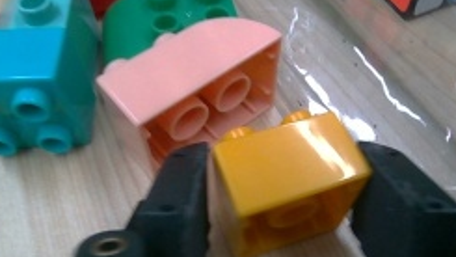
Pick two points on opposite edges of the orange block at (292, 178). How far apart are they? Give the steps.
True size ~ 2.8 cm
Endpoints: (229, 198), (363, 158)
Size in pixels = sqrt((363 - 229)**2 + (198 - 158)**2) = 140 px
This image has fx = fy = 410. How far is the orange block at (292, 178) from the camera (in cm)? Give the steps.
Distance from the camera = focal length * true size / size in pixels = 410 * 2.8 / 140 = 8.2 cm
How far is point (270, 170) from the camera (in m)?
0.079
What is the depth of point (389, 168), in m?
0.079
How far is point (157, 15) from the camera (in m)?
0.126
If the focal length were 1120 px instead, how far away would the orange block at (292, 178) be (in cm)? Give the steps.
Distance from the camera = focal length * true size / size in pixels = 1120 * 2.8 / 140 = 22.4 cm
